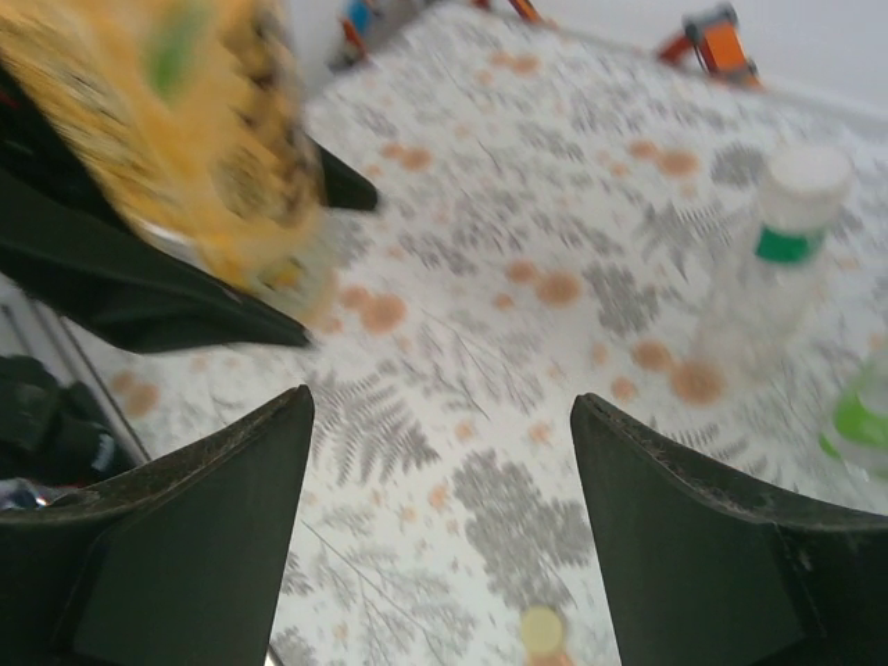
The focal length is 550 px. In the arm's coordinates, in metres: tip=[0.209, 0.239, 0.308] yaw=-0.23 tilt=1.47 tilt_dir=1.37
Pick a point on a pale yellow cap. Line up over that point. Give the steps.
Pale yellow cap: pixel (541, 632)
Where the gripper would land: (537, 584)
Gap right in the image ~ 0.000 m
Gap up in the image ~ -0.031 m
Image right, in the arm's axes = (cos(yaw), sin(yaw)) = (cos(-0.23), sin(-0.23)) = (0.974, -0.228)
Image up, in the arm's axes = (-sin(yaw), cos(yaw)) = (0.228, 0.974)
Move = gap right * image right + gap up * image up = 0.000 * (0.974, -0.228) + (-0.031) * (0.228, 0.974) = (-0.007, -0.030) m
Target = tip + move = (0.209, 0.239) + (-0.007, -0.030) = (0.202, 0.209) m
Length of the move = sqrt((-0.007)**2 + (-0.030)**2) = 0.031 m
Lined up to begin with (within 0.02 m)? 0.031 >= 0.02, so no
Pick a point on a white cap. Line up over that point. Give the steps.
White cap: pixel (808, 172)
Where the gripper would land: (537, 584)
Gap right in the image ~ 0.169 m
Gap up in the image ~ 0.154 m
Image right, in the arm's axes = (cos(yaw), sin(yaw)) = (cos(-0.23), sin(-0.23)) = (0.974, -0.228)
Image up, in the arm's axes = (-sin(yaw), cos(yaw)) = (0.228, 0.974)
Move = gap right * image right + gap up * image up = 0.169 * (0.974, -0.228) + 0.154 * (0.228, 0.974) = (0.200, 0.111) m
Target = tip + move = (0.209, 0.239) + (0.200, 0.111) = (0.409, 0.350) m
Length of the move = sqrt(0.200**2 + 0.111**2) = 0.229 m
Lined up to begin with (within 0.02 m)? 0.229 >= 0.02, so no
